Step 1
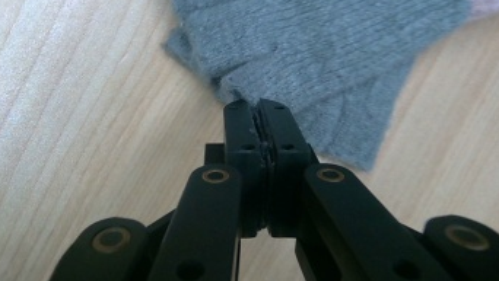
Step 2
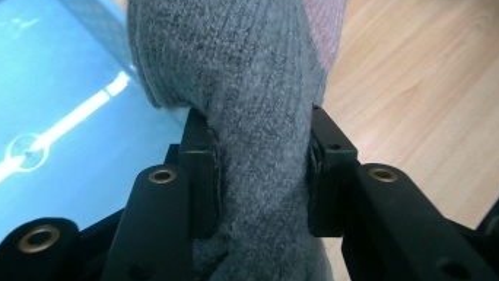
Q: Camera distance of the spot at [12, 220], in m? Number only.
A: 0.22
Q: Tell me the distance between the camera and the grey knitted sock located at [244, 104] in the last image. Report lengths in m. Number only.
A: 0.08
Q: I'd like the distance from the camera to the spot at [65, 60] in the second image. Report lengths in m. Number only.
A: 0.24
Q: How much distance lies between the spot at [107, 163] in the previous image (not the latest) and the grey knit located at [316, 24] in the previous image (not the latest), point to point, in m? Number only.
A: 0.09
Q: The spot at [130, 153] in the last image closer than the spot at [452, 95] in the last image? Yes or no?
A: yes
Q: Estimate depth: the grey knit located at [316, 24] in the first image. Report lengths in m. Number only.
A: 0.12
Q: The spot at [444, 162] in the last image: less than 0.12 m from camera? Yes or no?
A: no
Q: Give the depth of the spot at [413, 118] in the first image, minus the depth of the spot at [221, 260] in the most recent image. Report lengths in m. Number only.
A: 0.05
